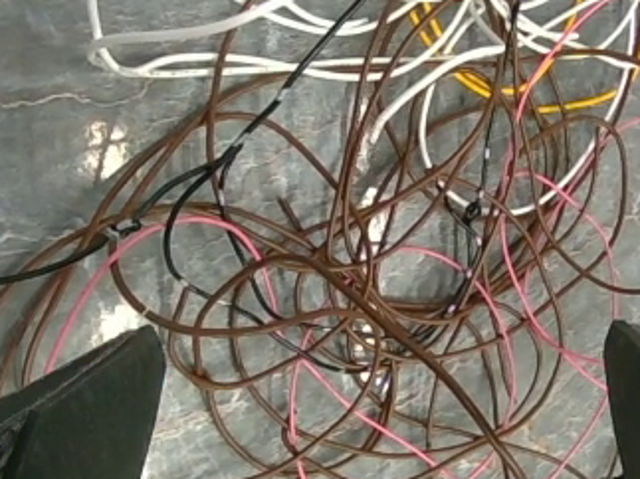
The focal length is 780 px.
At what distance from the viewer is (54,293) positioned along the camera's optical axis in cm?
18.7

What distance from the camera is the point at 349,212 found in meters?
0.214

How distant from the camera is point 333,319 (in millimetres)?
232

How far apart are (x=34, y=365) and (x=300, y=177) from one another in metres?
0.084

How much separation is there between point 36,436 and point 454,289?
17.6 cm

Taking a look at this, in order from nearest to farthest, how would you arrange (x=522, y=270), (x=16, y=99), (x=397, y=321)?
(x=16, y=99), (x=397, y=321), (x=522, y=270)

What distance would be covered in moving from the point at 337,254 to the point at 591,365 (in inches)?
5.45

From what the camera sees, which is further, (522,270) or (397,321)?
(522,270)

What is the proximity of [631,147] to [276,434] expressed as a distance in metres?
0.176

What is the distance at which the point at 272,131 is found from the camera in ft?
0.705

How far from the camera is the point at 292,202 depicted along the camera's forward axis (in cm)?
22.1

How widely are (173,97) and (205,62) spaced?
0.012 m

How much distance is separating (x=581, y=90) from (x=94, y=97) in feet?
0.560

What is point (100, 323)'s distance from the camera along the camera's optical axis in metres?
0.199

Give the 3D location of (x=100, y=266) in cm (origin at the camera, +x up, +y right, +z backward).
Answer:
(-0.7, -5.4, -19.6)

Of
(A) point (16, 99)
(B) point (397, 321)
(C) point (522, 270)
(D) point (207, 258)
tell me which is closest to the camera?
(A) point (16, 99)

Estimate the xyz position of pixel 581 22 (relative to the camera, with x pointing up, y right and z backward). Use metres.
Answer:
(0.077, 0.092, -0.268)

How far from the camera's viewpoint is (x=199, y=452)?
0.220m

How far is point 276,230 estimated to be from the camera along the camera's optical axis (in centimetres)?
21.3

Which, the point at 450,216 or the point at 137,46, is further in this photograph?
the point at 450,216

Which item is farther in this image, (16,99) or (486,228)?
(486,228)

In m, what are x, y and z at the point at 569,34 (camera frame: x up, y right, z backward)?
(0.072, 0.087, -0.265)

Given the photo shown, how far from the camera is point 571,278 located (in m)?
0.290
